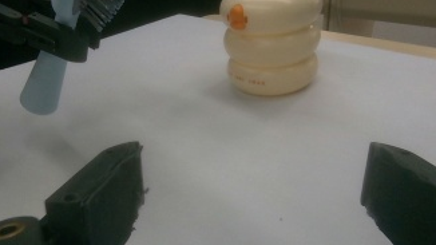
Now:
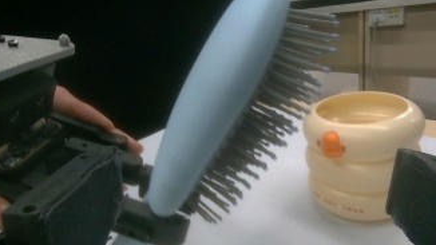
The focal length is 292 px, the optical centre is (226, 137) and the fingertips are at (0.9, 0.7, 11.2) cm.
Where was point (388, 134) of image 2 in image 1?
[288, 6]
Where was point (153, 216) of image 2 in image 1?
[58, 25]
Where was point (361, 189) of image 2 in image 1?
[265, 64]
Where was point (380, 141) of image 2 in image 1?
[280, 12]
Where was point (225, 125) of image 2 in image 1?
out of view
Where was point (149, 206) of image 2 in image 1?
[54, 16]
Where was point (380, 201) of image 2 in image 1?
[281, 77]
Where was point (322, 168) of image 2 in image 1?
[235, 47]
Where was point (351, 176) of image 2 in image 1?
[256, 50]
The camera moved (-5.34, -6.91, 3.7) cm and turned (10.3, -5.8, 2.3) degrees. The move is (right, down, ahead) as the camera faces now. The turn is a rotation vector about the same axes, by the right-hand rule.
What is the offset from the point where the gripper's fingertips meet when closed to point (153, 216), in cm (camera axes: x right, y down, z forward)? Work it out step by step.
Same point in image 1: (58, 25)
Lens distortion: small
With the camera's turn undone = (58, 25) rotated by (-10.3, 5.8, -2.3) degrees = (99, 91)
Disparity in y = 91 - 216 = -125 px
Pixels from centre = 91 - 137 = -46 px
Depth = (focal length * move down - pixels from centre * move ahead) / disparity = (292 * (-6.91) - (-46) * 3.7) / (-125) = (-2017.72 - (-170.2)) / (-125) = -1847.52 / (-125) = 14.8 cm
Right of the camera = (x - centre x) * depth / focal length = (153 - 226) * 14.8 / 292 = -3.7 cm
Down from the camera = (y - centre y) * depth / focal length = (216 - 137) * 14.8 / 292 = 4.0 cm
Offset = (right, down, depth) - fingertips = (-3.7, 4.0, 14.8) - (0.9, 0.7, 11.2) = (-4.6, 3.3, 3.6) cm
Between the fingers? no
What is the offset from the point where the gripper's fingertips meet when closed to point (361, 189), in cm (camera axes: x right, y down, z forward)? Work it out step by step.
Same point in image 1: (265, 64)
Lens distortion: small
With the camera's turn undone = (265, 64) rotated by (-10.3, 5.8, -2.3) degrees = (292, 115)
Disparity in y = 115 - 189 = -74 px
Pixels from centre = 115 - 137 = -22 px
Depth = (focal length * move down - pixels from centre * move ahead) / disparity = (292 * (-6.91) - (-22) * 3.7) / (-74) = (-2017.72 - (-81.4)) / (-74) = -1936.32 / (-74) = 26.2 cm
Right of the camera = (x - centre x) * depth / focal length = (361 - 226) * 26.2 / 292 = 12.1 cm
Down from the camera = (y - centre y) * depth / focal length = (189 - 137) * 26.2 / 292 = 4.7 cm
Offset = (right, down, depth) - fingertips = (12.1, 4.7, 26.2) - (0.9, 0.7, 11.2) = (11.2, 4.0, 15.0) cm
Between the fingers? no
